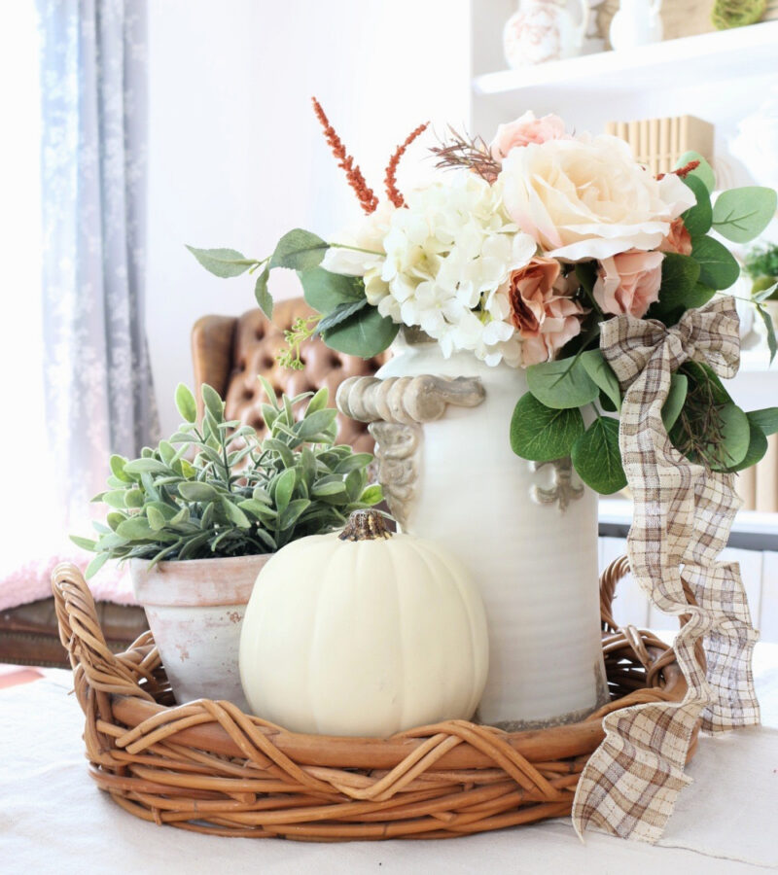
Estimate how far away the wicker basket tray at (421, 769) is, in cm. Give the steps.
Opposite edges: (75, 698), (684, 690)
Actual size ≈ 30.2 cm
Size in the image = √((684 - 75)² + (698 - 690)²) = 609 px
Focal length ≈ 920 px
Distance = focal length · actual size / size in the image = 920 · 30.2 / 609 = 45.6 cm
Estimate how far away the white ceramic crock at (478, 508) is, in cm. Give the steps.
Opposite edges: (468, 353), (535, 724)
Actual size ≈ 23.0 cm
Size in the image = √((535 - 468)² + (724 - 353)²) = 377 px
Distance = focal length · actual size / size in the image = 920 · 23.0 / 377 = 56.1 cm
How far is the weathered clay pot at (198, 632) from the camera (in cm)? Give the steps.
Opposite edges: (239, 556), (240, 709)
Actual size ≈ 9.3 cm
Size in the image = √((240 - 239)² + (709 - 556)²) = 153 px
Distance = focal length · actual size / size in the image = 920 · 9.3 / 153 = 55.9 cm
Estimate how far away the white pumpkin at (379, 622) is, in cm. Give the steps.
Opposite edges: (239, 636), (488, 636)
Actual size ≈ 13.0 cm
Size in the image = 488 - 239 = 249 px
Distance = focal length · actual size / size in the image = 920 · 13.0 / 249 = 48.0 cm
